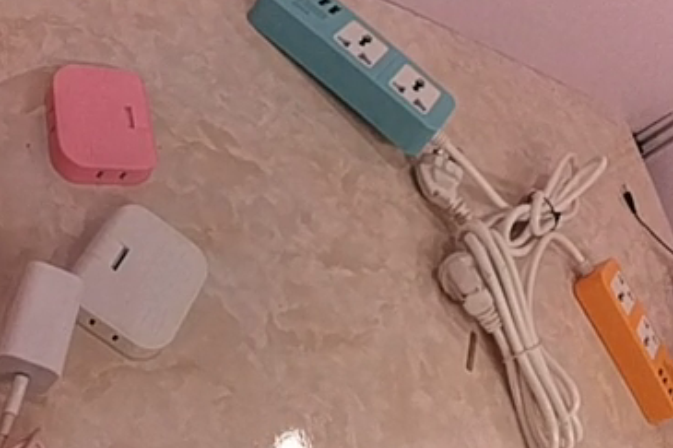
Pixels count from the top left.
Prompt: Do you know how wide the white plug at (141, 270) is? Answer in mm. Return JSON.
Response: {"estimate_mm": 55}

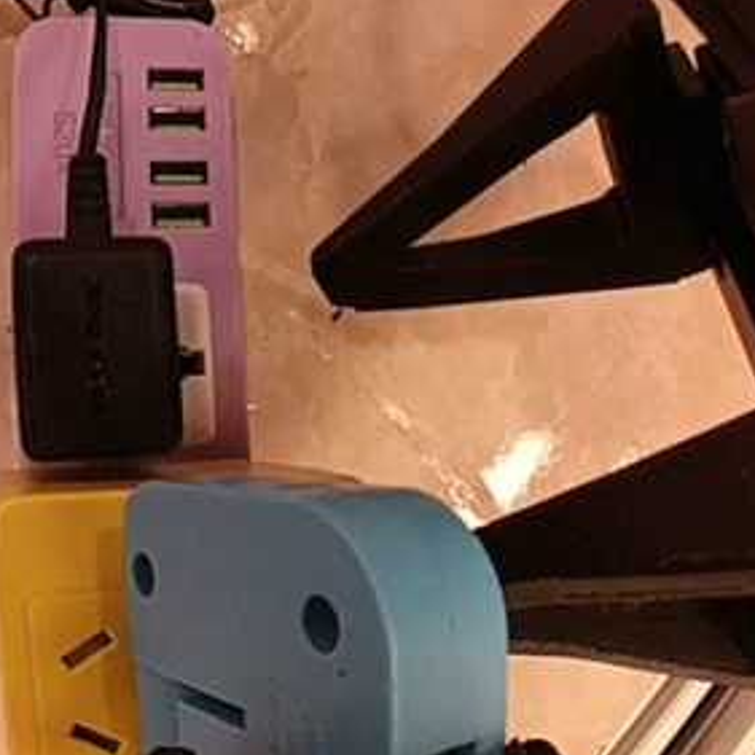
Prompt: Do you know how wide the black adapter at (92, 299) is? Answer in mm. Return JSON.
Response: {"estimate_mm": 25}

